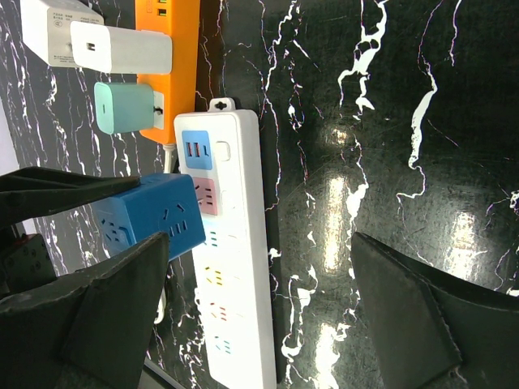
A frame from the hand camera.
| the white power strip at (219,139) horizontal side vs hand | left |
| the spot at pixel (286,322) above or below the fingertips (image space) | below |
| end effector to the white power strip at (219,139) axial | 12 centimetres |
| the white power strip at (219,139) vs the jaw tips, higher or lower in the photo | higher |
